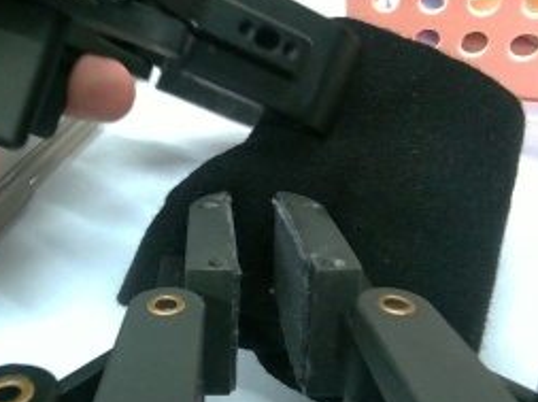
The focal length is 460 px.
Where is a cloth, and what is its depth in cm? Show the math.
Location: (426, 166)
Endpoints: (228, 151), (493, 282)
Span in the image = sqrt((493 - 228)^2 + (282 - 151)^2) = 296 px
True span: about 6.3 cm
Depth = focal length * true span / span in the image = 460 * 6.3 / 296 = 9.8 cm
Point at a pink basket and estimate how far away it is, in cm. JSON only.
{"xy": [509, 18], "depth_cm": 14.4}
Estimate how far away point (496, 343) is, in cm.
11.3
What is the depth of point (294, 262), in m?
0.083
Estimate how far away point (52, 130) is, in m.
0.136
